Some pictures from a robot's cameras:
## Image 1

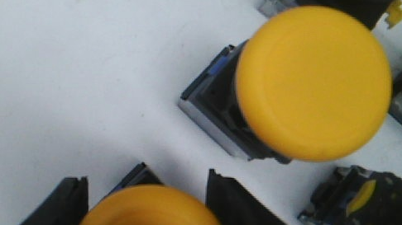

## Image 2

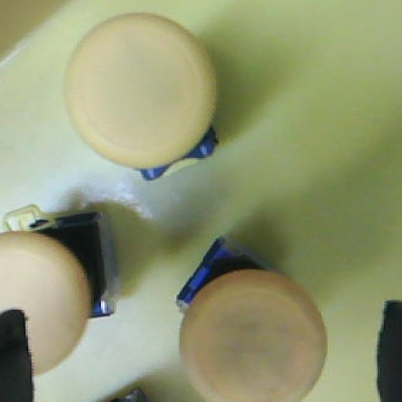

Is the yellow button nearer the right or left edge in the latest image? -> Left.
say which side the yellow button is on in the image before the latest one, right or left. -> Right.
